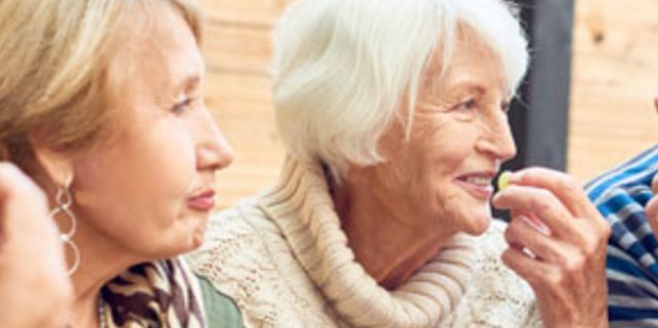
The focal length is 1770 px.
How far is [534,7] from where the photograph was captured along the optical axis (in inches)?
167

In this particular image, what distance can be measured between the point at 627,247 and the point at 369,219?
329mm

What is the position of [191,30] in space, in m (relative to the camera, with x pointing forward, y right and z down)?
(1.83, -0.14, -0.14)

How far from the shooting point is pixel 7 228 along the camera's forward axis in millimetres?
1051

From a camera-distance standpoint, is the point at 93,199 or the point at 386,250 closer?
the point at 93,199

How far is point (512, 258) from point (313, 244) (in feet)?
0.86

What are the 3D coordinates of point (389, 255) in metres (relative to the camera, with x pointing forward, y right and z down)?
(2.21, 0.08, 0.11)

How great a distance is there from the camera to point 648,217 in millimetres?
1925

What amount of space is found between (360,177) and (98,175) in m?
0.55

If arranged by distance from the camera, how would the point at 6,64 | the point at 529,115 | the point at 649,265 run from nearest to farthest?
the point at 6,64 → the point at 649,265 → the point at 529,115

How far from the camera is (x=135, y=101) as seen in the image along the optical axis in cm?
175

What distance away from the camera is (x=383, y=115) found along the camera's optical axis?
217 cm

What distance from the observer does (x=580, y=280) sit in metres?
2.00

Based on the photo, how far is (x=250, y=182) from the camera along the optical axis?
3.98 meters

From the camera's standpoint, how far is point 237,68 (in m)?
3.95

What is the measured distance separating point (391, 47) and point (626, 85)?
2.75 metres

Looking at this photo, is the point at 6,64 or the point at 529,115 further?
the point at 529,115

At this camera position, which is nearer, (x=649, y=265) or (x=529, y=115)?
(x=649, y=265)

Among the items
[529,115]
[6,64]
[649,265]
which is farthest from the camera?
[529,115]

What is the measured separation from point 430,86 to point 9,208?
119 cm

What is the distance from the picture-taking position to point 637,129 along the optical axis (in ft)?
16.0

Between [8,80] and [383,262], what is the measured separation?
0.65 meters

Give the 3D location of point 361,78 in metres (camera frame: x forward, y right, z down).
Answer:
(2.18, 0.04, -0.11)
